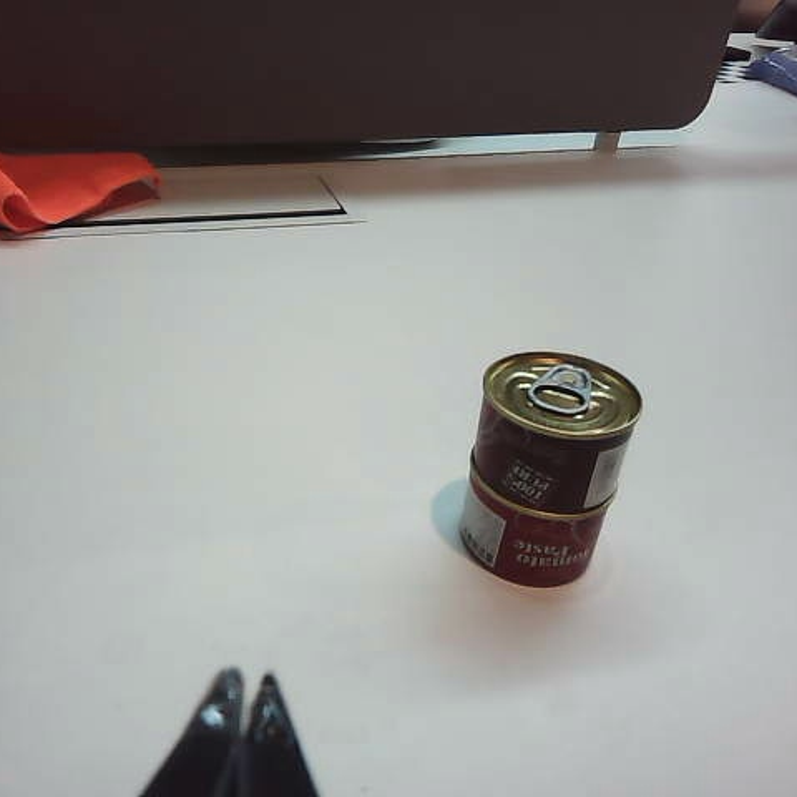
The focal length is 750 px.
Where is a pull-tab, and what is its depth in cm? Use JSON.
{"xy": [567, 381], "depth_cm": 28.0}
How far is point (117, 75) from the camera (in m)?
0.642
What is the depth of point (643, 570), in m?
0.300
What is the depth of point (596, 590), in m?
0.291
